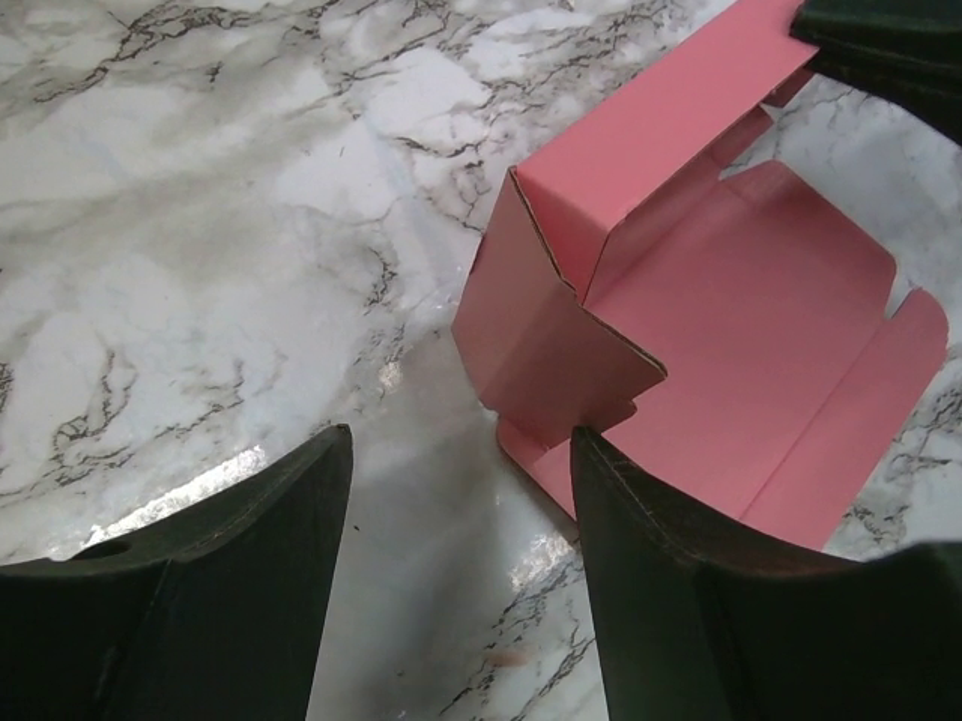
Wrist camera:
Q: Is the paper box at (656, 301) within 4 centimeters of the gripper's line of approach?
[a] Yes
[b] No
A: [b] No
Q: How far ahead of the fingertips, along the approach axis, is the paper box?
[a] 14 centimeters
[b] 59 centimeters
[c] 7 centimeters
[d] 28 centimeters
A: [c] 7 centimeters
